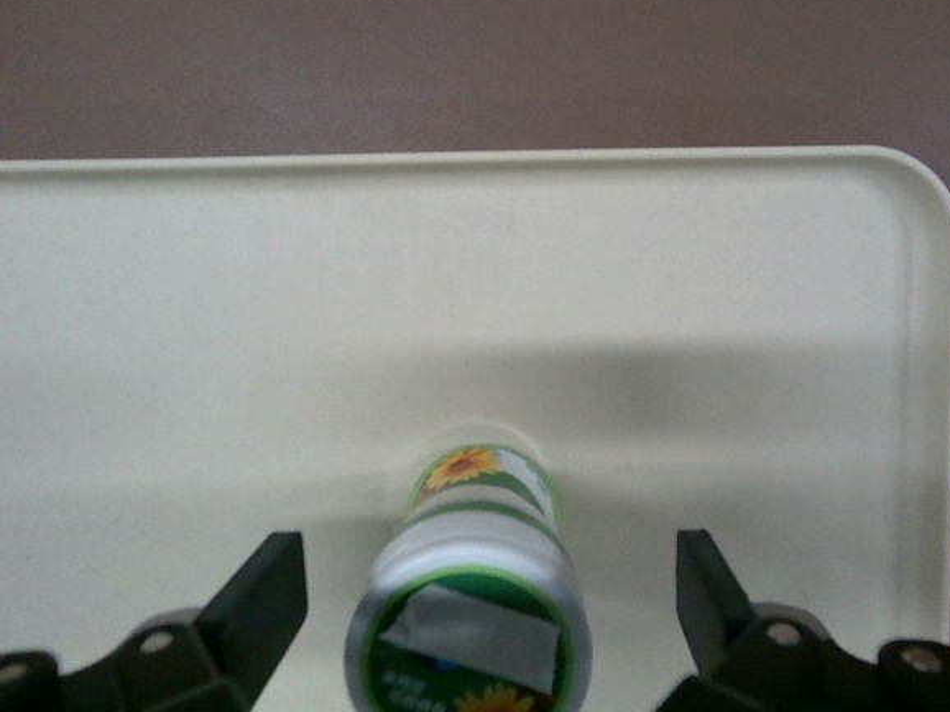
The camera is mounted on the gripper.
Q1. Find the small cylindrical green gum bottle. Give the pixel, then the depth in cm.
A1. [474, 582], 13.4 centimetres

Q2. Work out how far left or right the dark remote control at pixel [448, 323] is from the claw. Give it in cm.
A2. No dark remote control visible.

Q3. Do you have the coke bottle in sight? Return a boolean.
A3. False

